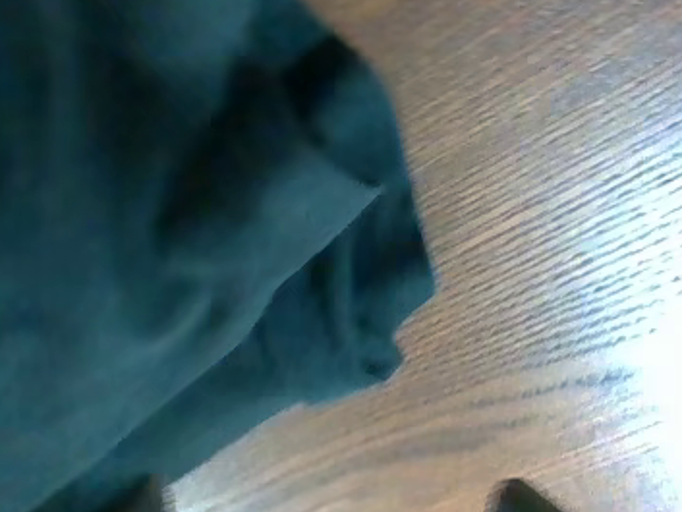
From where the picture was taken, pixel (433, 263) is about 18.5 cm away.
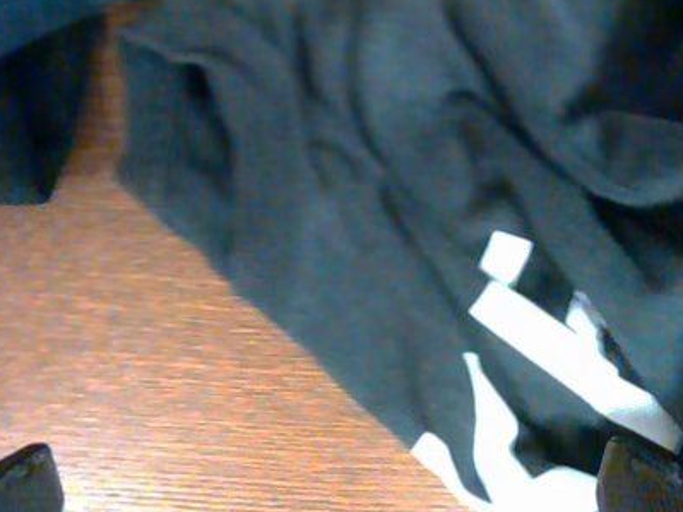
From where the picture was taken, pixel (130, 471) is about 19.3 cm away.
